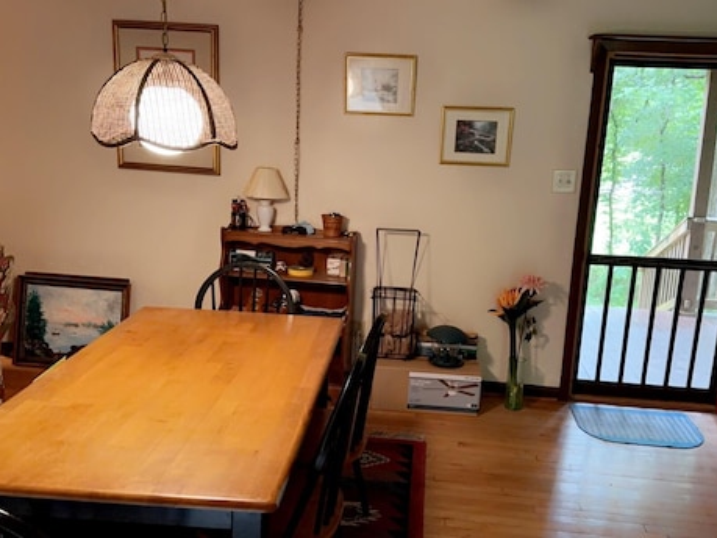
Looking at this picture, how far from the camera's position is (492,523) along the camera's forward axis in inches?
98.9

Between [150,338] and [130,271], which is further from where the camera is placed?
[130,271]

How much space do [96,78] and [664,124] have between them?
10.1 feet

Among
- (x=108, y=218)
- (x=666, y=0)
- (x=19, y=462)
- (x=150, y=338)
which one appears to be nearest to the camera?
(x=19, y=462)

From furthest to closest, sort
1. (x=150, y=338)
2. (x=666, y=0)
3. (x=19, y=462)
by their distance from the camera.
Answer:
1. (x=666, y=0)
2. (x=150, y=338)
3. (x=19, y=462)

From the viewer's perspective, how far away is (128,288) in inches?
151

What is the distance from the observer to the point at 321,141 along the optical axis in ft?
11.6

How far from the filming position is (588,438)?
3209 millimetres

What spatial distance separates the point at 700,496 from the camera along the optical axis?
2736mm

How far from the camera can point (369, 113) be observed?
11.4 feet

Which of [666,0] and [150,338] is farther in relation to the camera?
[666,0]

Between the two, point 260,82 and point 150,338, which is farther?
point 260,82

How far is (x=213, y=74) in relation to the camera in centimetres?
349

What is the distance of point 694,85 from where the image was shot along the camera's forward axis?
3338 millimetres

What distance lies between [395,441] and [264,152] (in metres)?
1.68

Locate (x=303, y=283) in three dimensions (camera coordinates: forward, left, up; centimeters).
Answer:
(364, 30, -8)

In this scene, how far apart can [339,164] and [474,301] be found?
1.06 metres

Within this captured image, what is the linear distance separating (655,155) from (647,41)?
611 mm

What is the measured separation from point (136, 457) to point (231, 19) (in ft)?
8.48

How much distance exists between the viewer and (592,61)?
3237mm

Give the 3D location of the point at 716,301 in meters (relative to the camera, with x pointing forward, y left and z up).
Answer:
(3.58, -2.01, -0.18)

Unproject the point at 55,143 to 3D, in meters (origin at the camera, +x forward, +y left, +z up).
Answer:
(3.72, 1.69, 0.70)

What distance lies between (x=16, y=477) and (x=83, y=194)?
103 inches
